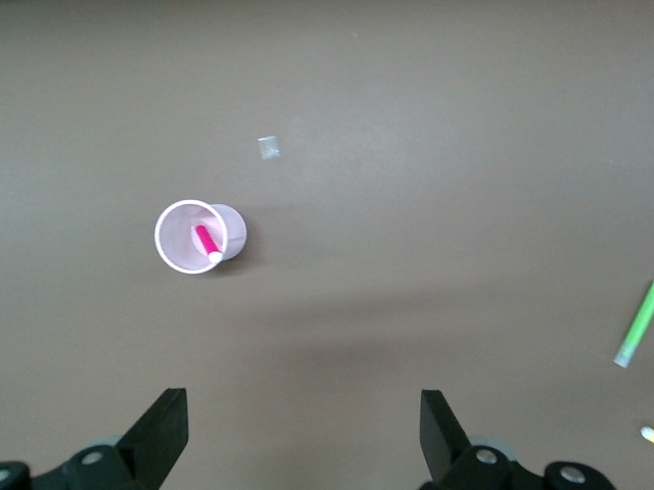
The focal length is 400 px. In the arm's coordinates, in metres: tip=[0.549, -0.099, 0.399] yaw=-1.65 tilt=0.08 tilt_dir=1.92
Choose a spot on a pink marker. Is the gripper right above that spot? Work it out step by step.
Pink marker: pixel (215, 254)
Going straight down, the gripper lands at: (342, 258)
Offset right in the image ~ -0.150 m
Offset up in the image ~ 0.021 m
Image right, in the arm's axes = (cos(yaw), sin(yaw)) = (cos(-1.65), sin(-1.65)) = (-0.079, -0.997)
Image up, in the arm's axes = (-sin(yaw), cos(yaw)) = (0.997, -0.079)
Move = offset right * image right + offset up * image up = -0.150 * (-0.079, -0.997) + 0.021 * (0.997, -0.079) = (0.033, 0.148) m
New position = tip + move = (0.549, -0.099) + (0.033, 0.148) = (0.582, 0.049) m
Distance to move = sqrt(0.033**2 + 0.148**2) = 0.152 m
Lined up (within 0.02 m)? 0.152 >= 0.02, so no
